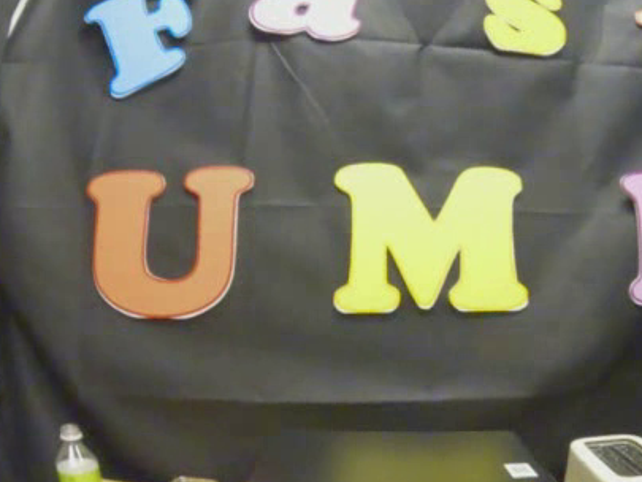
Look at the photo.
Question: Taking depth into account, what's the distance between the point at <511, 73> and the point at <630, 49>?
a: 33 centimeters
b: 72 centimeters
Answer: a: 33 centimeters

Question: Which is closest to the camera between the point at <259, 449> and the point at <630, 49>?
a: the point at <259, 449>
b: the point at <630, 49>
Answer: a: the point at <259, 449>

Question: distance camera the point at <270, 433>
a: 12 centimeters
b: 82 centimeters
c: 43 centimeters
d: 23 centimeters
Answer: b: 82 centimeters

